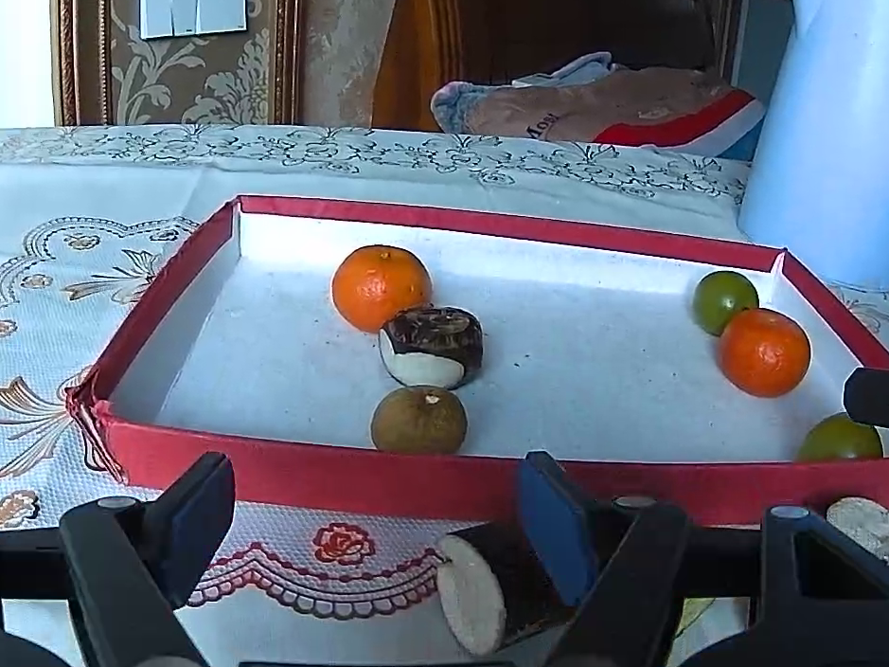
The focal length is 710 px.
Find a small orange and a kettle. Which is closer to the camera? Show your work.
Small orange: pixel (376, 283), depth ≈ 30.4 cm
Kettle: pixel (849, 163), depth ≈ 40.1 cm
Depths: 30.4 < 40.1
Answer: small orange
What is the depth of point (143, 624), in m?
0.067
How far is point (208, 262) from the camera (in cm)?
32.9
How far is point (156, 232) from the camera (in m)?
0.406
